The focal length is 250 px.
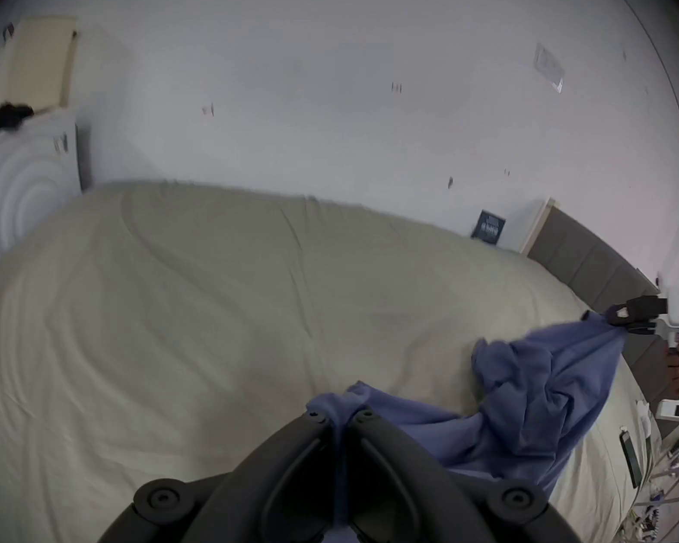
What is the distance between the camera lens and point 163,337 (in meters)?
0.248

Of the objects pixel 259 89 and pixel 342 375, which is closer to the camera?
pixel 342 375

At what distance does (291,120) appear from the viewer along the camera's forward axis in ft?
2.502

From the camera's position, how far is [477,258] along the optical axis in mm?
769

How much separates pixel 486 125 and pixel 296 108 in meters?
0.758

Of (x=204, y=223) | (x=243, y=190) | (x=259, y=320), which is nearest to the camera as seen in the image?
(x=259, y=320)

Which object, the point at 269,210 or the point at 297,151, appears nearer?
the point at 269,210

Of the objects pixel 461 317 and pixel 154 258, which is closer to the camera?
pixel 154 258

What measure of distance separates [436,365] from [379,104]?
857mm

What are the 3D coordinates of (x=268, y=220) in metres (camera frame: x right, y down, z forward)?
(-0.177, -0.131, 0.595)

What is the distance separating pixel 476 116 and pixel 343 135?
555mm

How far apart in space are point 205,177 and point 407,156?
78.8cm

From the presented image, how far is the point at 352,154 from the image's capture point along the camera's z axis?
85.2 cm

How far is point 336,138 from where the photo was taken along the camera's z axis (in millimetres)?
813

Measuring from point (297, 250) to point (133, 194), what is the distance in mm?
603

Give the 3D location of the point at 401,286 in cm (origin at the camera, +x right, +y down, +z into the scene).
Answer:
(12.5, 2.9, 48.1)

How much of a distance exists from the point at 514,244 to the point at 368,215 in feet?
3.008

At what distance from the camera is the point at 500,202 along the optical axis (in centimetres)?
99.3

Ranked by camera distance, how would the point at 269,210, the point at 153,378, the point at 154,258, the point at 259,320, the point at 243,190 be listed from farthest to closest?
the point at 243,190 → the point at 269,210 → the point at 154,258 → the point at 259,320 → the point at 153,378

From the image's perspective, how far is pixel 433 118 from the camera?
0.785m

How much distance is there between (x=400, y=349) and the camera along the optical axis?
1.106 ft

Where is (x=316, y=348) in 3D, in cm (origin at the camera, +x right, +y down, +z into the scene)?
(-2.9, 9.8, 30.3)

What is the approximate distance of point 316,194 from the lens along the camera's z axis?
0.925m
